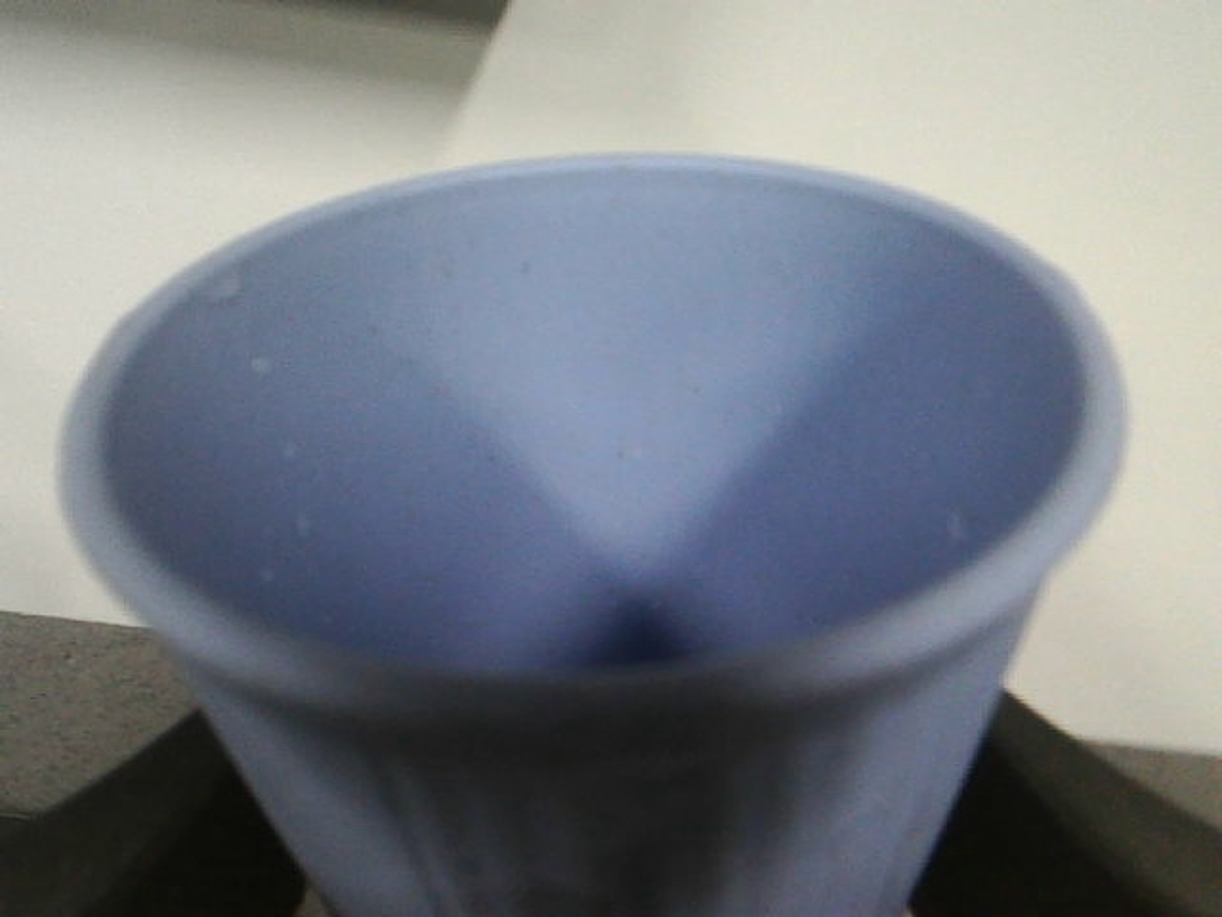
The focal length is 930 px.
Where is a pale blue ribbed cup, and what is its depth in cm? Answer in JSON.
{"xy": [590, 554], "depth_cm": 13.6}
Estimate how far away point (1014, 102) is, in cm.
32.2
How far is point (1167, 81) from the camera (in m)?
0.316
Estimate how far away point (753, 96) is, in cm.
32.5
